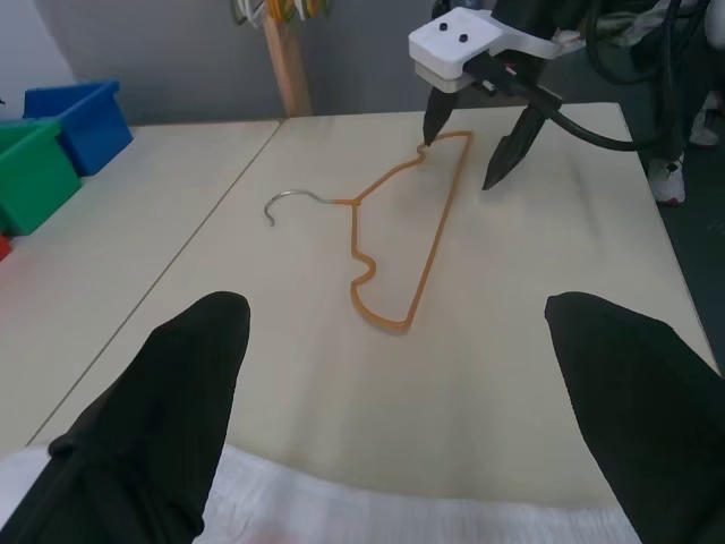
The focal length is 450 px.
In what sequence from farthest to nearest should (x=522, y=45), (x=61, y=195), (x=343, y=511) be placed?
(x=61, y=195), (x=522, y=45), (x=343, y=511)

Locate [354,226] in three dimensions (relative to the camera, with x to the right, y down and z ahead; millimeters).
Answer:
(-5, -44, 393)

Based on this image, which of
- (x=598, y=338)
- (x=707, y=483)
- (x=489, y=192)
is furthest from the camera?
(x=489, y=192)

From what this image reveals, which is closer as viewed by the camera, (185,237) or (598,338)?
(598,338)

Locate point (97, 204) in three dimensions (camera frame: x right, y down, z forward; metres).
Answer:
(-0.300, -0.082, 0.509)

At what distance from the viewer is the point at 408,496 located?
0.658 ft

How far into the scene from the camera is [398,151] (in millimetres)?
489

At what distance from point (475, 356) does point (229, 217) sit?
0.927 ft

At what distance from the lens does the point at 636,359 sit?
2.84 inches

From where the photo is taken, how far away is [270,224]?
0.418 m

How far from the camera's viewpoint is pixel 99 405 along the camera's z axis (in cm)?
6.3

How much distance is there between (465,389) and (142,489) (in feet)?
0.710

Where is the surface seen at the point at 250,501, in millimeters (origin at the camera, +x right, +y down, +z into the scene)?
(-52, 109, 214)

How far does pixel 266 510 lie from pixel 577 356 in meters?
0.176

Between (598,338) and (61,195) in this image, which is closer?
(598,338)

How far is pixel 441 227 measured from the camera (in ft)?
1.219

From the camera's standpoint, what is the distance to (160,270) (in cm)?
39.4

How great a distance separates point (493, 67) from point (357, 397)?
21.8 cm

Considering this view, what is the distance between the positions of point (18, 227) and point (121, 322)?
0.230 m

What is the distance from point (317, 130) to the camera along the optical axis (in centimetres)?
56.6

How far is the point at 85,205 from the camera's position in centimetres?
51.3

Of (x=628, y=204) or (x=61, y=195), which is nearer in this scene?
(x=628, y=204)

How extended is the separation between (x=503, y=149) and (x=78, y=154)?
504mm
